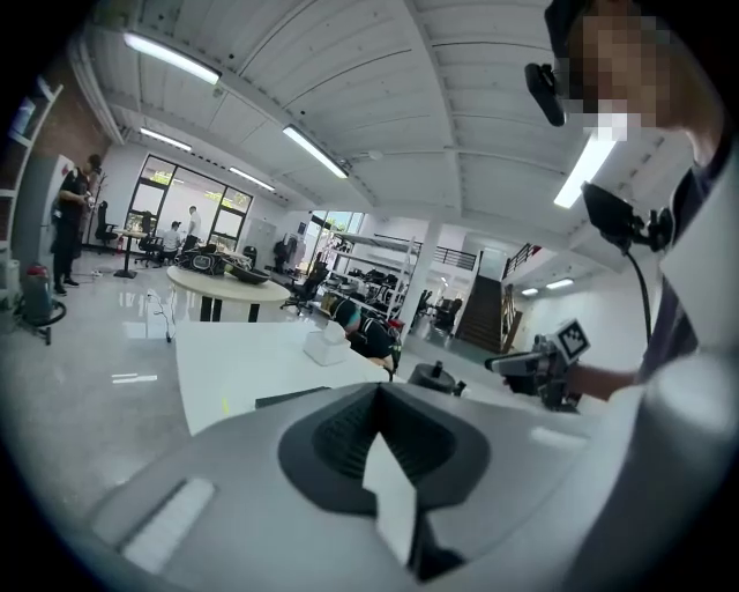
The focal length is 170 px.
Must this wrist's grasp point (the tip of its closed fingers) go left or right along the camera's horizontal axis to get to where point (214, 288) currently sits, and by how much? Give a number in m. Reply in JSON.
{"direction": "left", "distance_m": 0.983}

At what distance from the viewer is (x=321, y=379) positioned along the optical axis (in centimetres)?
46.7

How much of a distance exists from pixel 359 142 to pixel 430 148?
1033 millimetres

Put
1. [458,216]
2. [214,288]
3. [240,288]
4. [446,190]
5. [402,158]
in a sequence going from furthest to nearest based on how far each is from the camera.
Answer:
[458,216], [446,190], [402,158], [240,288], [214,288]

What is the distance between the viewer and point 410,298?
3.254 m

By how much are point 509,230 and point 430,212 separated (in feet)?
5.025

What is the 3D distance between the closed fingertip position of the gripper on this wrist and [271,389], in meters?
0.390

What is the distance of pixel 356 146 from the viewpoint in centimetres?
207.1

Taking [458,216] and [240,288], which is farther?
[458,216]

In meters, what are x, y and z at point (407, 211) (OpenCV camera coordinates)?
(0.684, -1.790, 3.400)

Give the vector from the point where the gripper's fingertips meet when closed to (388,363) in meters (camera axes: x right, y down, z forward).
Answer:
(0.097, 0.441, 1.121)

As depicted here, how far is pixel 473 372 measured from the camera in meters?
2.752

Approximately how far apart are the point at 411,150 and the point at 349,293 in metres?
2.586

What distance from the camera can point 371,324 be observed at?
1.331m

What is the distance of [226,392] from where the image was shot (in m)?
0.278

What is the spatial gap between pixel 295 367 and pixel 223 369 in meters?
0.200

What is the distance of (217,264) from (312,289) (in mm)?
2149

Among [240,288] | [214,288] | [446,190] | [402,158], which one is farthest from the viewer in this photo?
[446,190]

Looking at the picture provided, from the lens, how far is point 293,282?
312.1cm

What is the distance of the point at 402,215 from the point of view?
350.4 centimetres

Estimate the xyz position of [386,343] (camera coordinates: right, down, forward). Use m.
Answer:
(0.091, 0.361, 1.293)

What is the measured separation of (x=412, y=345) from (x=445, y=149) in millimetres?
3129

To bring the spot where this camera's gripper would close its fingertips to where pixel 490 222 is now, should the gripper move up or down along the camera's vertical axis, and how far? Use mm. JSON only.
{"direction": "up", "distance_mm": 1388}

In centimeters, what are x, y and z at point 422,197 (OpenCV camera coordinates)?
(91.8, -191.4, 303.0)

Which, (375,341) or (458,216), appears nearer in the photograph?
(375,341)

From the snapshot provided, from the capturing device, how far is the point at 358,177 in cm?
294.9

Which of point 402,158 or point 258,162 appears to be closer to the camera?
point 402,158
